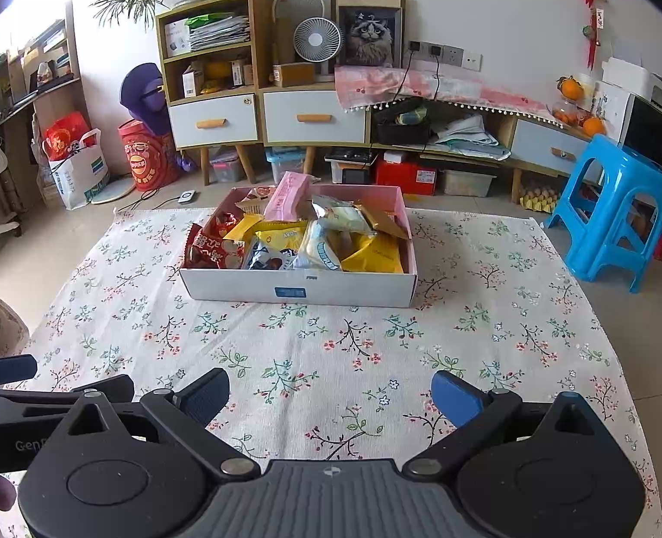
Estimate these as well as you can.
Verify: the surface at 406,520 has smaller depth from the camera than the surface at 130,243. Return a boolean.
true
please estimate depth for the surface at 438,136
I need it in mm. Leave out the unit.
1055
In terms of depth, which comes first from the camera: the surface at 85,245 or the surface at 249,190?
surface at 249,190
Using depth, how far is the surface at 85,245 from the surface at 130,243, in mm? Leave out the unit.
934
